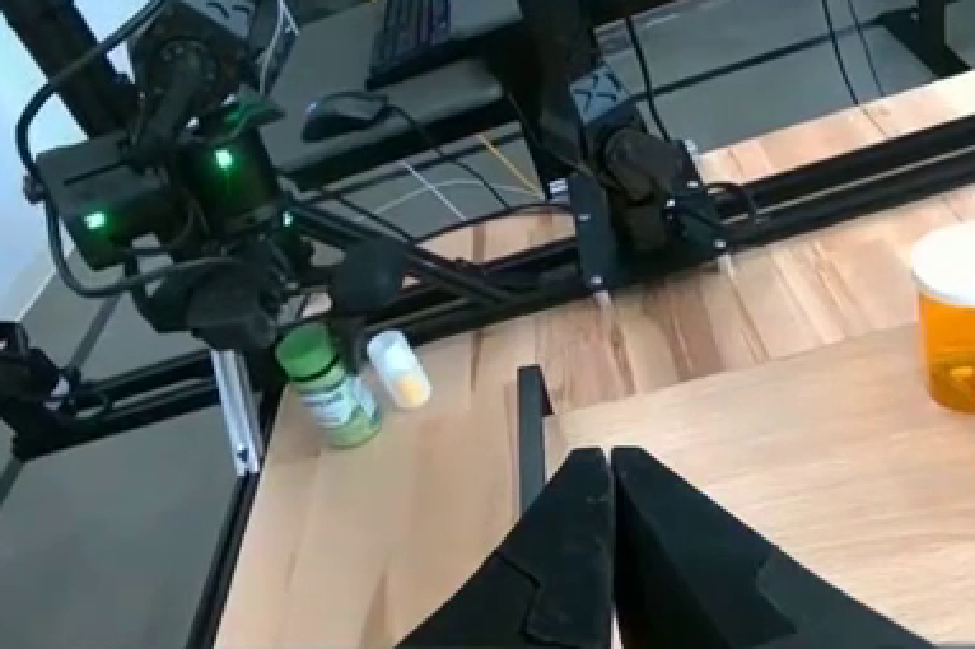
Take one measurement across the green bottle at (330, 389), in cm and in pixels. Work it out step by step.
Actual span: about 10.5 cm
Opposite edges: (291, 330), (365, 441)
Span in the image = sqrt((365 - 291)^2 + (441 - 330)^2) = 133 px
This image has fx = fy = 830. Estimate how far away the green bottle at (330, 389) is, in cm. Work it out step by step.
Depth = focal length * actual span / span in the image = 830 * 10.5 / 133 = 65.5 cm
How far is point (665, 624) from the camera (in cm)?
7.7
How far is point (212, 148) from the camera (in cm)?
48.7
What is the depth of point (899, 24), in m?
2.68
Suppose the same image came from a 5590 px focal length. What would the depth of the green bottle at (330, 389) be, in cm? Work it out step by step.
Depth = focal length * actual span / span in the image = 5590 * 10.5 / 133 = 441.3 cm
